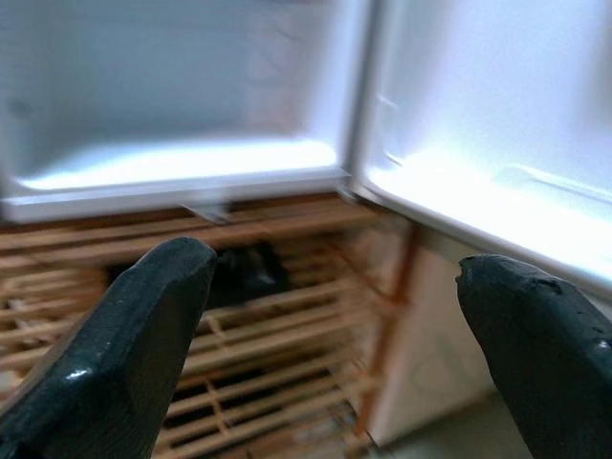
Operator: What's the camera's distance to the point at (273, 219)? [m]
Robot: Somewhere near 0.418 meters.
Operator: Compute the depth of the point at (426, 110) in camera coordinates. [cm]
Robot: I'd say 35.6 centimeters.
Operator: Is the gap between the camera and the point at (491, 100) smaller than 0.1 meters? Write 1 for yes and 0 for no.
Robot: 0
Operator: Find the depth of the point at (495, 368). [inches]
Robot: Estimated at 3.4 inches.
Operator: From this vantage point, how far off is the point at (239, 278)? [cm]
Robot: It's roughly 54.2 centimeters from the lens.
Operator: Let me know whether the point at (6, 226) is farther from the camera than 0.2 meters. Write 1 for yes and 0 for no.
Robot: 1
